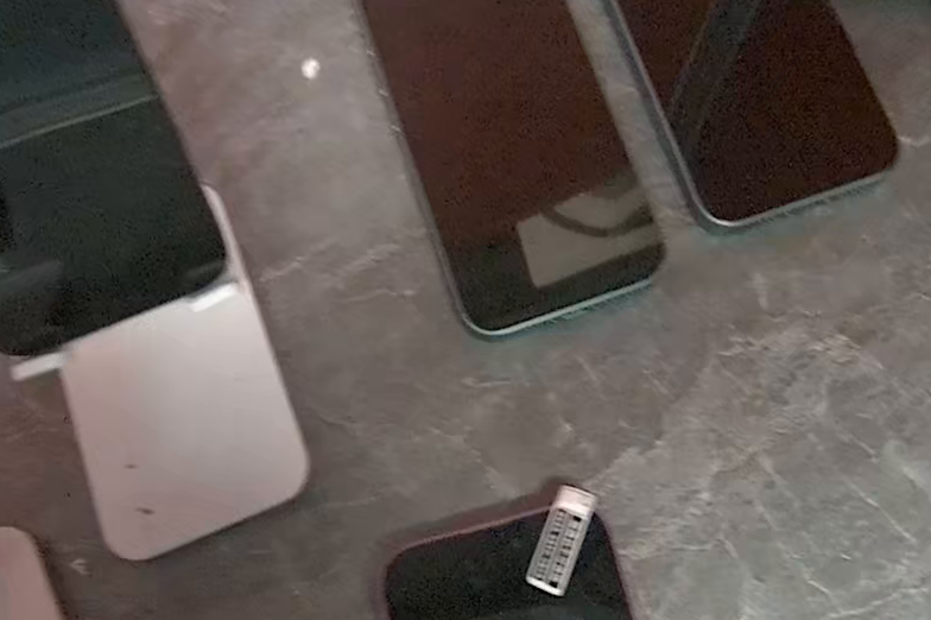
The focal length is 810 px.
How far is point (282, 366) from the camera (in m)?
0.266
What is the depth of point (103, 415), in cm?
25.6
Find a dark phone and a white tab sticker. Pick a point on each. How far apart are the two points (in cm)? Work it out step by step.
Dark phone: at (776, 125), depth: about 27.0 cm
White tab sticker: at (570, 511), depth: about 23.9 cm
Offset across the image: about 14.0 cm
Depth offset = 27.0 - 23.9 = 3.1 cm
Total distance = sqrt(offset across the image^2 + depth offset^2) = sqrt(14.0^2 + 3.1^2) = 14.3 cm
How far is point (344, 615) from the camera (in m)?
0.245
